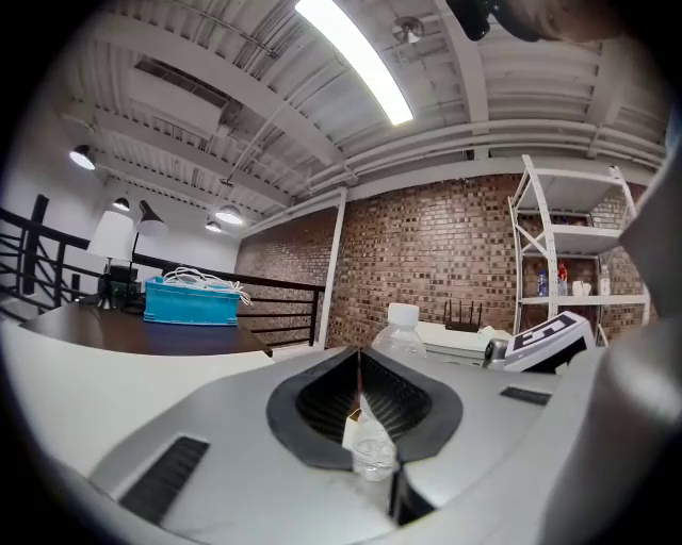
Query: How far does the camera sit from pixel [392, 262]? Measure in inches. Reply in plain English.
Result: In camera coordinates, pixel [392, 262] has a depth of 70.6 inches.
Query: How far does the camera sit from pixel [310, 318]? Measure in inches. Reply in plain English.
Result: In camera coordinates, pixel [310, 318] has a depth of 85.4 inches.
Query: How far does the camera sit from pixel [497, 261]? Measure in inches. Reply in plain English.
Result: In camera coordinates, pixel [497, 261] has a depth of 46.5 inches.
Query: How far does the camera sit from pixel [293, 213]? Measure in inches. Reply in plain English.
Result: In camera coordinates, pixel [293, 213] has a depth of 125.0 inches.
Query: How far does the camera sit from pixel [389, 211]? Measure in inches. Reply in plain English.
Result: In camera coordinates, pixel [389, 211] has a depth of 75.6 inches.
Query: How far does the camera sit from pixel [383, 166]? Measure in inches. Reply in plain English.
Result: In camera coordinates, pixel [383, 166] has a depth of 68.4 inches.
